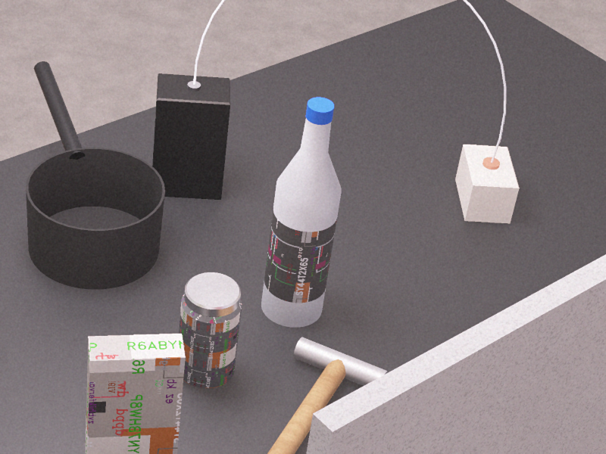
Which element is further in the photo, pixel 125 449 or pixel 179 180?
pixel 179 180

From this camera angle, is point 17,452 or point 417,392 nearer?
point 417,392

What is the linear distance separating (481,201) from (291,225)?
0.379 meters

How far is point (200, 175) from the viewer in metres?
1.896

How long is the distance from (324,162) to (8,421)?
1.490 feet

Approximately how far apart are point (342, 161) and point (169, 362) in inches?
26.13

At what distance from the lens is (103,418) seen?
57.92 inches

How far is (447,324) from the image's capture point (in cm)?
177.9

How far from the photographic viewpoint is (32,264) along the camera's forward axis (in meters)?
1.779

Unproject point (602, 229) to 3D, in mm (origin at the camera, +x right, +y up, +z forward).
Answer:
(413, -4, 1971)

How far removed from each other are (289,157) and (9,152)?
1271 mm

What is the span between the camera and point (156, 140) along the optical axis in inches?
73.13

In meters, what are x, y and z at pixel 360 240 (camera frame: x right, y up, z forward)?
(0.077, -0.019, 1.891)

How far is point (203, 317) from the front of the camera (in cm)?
157.4

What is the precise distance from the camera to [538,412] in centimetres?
116.0

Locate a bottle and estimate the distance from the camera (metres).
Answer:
(303, 226), 1.646 metres

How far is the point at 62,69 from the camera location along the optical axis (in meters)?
3.409

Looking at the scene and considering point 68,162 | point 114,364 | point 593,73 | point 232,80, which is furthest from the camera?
point 593,73

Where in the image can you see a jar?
[210, 328]
